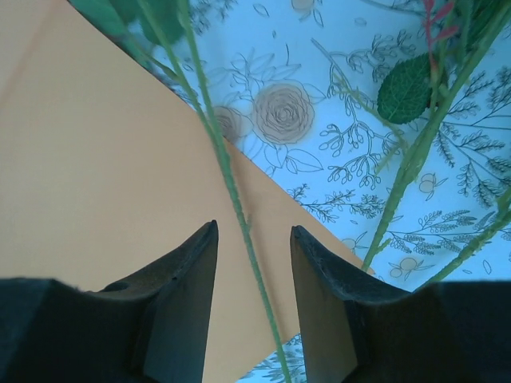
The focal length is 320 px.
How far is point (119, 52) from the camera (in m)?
0.20
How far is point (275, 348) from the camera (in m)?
0.26
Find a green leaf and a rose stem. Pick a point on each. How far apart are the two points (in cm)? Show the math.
Green leaf: pixel (405, 91), depth ≈ 17.8 cm
Rose stem: pixel (213, 129), depth ≈ 20.7 cm
Gap across the image ≈ 11.4 cm
Depth gap = 20.7 - 17.8 = 2.9 cm
Total distance = √(gap across the image² + depth gap²) = √(11.4² + 2.9²) = 11.8 cm
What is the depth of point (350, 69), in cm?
18.9
